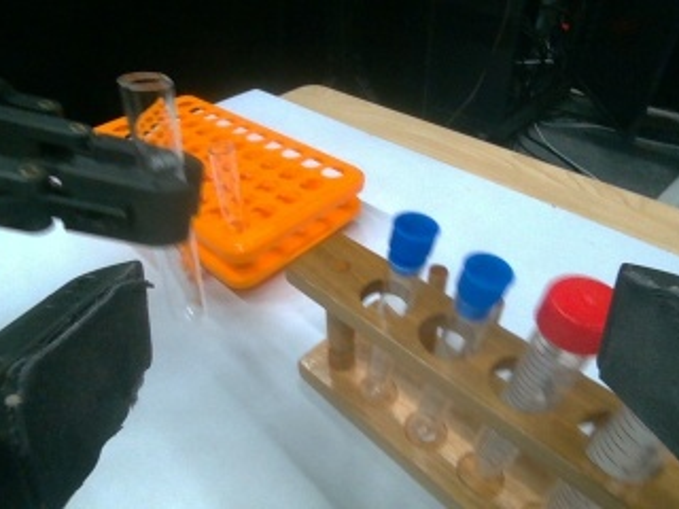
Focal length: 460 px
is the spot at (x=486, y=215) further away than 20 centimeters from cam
Yes
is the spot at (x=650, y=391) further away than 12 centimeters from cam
No
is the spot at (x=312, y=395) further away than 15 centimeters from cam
Yes
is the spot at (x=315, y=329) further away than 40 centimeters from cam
No
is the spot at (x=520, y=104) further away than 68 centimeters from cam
Yes
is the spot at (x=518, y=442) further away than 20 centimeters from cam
No
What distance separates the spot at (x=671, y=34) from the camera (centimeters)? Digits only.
128.1
